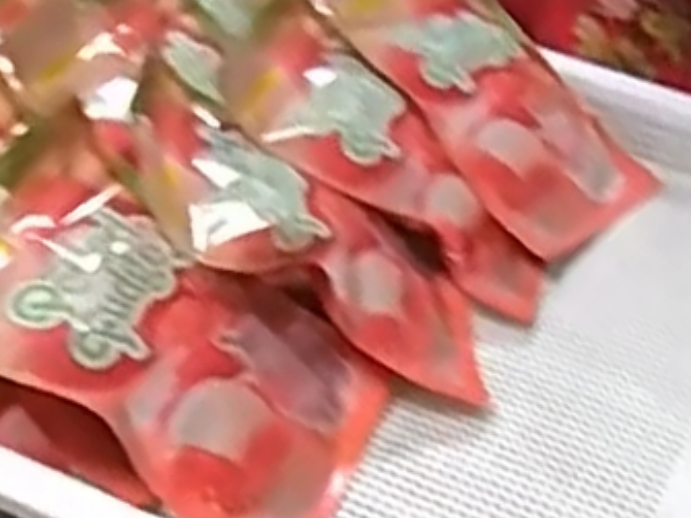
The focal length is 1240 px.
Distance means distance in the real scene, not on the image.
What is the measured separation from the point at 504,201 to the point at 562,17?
0.270 meters

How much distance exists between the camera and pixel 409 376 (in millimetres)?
603

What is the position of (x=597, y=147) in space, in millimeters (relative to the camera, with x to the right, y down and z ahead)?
(154, -67, 772)

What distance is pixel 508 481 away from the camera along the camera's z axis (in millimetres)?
576

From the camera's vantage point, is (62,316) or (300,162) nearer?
(62,316)

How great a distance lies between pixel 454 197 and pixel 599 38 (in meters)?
0.304

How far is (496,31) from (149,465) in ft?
1.326

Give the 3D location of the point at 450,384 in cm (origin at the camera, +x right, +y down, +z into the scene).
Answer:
(5.2, 6.2, 61.0)

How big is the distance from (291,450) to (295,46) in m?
0.258

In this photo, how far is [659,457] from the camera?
592mm

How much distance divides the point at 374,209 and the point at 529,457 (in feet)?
0.512

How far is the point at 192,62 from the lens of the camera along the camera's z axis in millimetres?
693

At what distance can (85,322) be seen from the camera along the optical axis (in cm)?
52.4

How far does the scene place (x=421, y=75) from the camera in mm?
726

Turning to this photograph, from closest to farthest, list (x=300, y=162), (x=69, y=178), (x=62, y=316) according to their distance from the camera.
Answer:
(x=62, y=316), (x=69, y=178), (x=300, y=162)

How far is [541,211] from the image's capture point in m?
0.721

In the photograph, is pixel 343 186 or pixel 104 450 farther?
pixel 343 186

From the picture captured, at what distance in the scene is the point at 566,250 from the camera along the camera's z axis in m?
0.717

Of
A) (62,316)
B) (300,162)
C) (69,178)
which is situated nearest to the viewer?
(62,316)

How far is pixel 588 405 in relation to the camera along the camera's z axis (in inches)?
24.30

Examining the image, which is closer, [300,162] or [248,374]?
[248,374]

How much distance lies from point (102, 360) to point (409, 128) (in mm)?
249

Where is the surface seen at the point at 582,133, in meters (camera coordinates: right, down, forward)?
(0.145, -0.076, 0.771)
